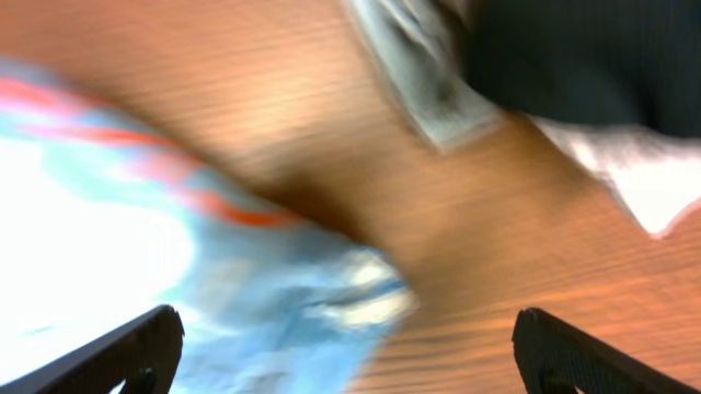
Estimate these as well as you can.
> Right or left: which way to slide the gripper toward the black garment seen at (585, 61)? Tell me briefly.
To center on the black garment seen at (585, 61), the arm must translate right.
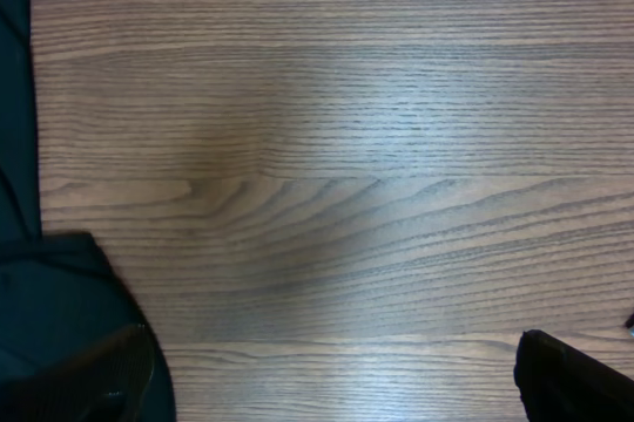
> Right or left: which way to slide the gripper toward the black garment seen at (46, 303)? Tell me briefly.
To center on the black garment seen at (46, 303), the arm must translate left.
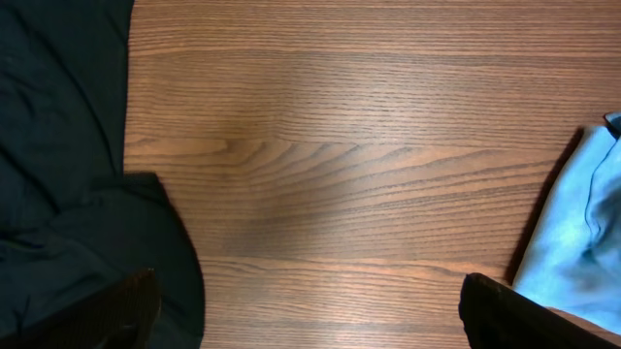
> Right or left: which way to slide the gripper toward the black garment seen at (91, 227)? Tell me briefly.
To center on the black garment seen at (91, 227), the arm must translate left.
